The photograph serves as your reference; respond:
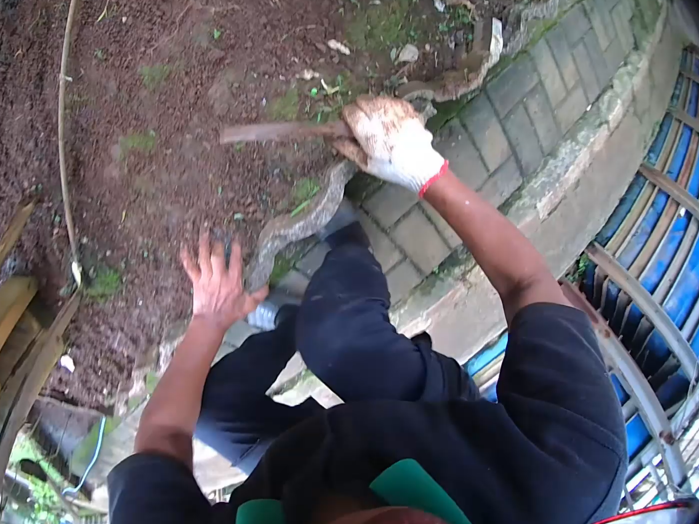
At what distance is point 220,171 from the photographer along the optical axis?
16.97 inches

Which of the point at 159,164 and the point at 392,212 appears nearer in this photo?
the point at 159,164

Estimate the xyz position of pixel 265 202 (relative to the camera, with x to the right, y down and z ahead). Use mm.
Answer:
(-134, -96, 476)

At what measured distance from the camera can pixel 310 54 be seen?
36.7 cm

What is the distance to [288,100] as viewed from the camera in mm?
392

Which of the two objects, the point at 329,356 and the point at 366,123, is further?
the point at 366,123

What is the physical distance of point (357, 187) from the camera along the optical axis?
673mm

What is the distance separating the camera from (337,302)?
32.0 cm

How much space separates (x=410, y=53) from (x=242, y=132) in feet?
0.972

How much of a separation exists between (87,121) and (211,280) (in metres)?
0.333

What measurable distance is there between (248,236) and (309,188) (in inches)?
5.26

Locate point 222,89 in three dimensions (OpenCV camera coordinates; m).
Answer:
(-0.166, -0.243, 0.350)

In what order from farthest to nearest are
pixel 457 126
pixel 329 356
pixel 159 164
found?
pixel 457 126 → pixel 159 164 → pixel 329 356

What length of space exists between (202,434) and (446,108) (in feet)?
2.741

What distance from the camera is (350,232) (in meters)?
0.686

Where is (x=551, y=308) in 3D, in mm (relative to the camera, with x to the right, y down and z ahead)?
(193, 42, 240)

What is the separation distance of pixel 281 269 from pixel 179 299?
28.0 centimetres

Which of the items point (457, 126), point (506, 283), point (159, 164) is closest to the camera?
point (506, 283)

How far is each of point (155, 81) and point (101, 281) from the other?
37.0 centimetres

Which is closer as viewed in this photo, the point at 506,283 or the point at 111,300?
the point at 506,283

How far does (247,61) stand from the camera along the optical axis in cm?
34.1

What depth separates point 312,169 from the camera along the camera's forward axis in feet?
1.517

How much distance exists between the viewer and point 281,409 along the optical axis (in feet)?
1.649
